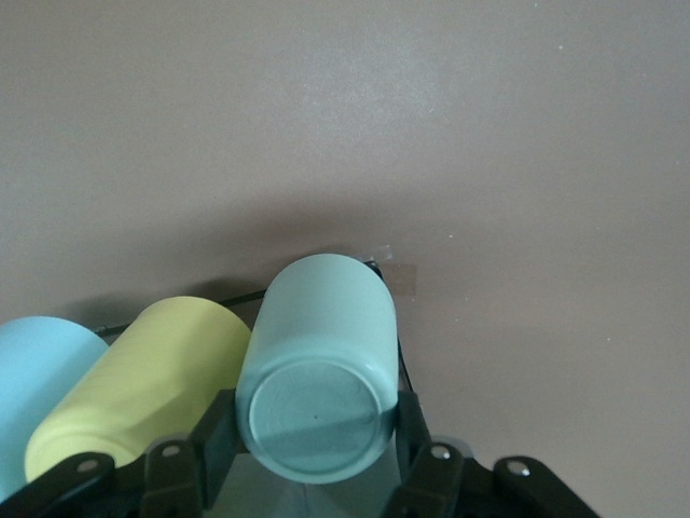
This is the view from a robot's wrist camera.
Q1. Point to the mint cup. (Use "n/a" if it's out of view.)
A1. [323, 356]

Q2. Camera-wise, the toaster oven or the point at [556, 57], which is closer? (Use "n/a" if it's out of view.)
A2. n/a

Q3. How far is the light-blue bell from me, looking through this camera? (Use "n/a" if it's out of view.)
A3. n/a

